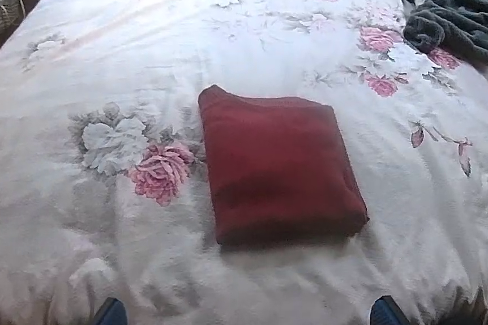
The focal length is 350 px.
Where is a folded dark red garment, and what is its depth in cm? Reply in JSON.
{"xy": [279, 165], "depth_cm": 53.2}
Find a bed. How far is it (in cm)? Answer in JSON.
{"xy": [21, 227], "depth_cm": 46.7}
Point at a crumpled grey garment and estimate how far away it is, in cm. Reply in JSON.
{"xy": [469, 24], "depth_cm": 87.8}
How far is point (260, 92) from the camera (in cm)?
72.0
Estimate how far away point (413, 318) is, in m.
0.460
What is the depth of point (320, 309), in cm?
45.8
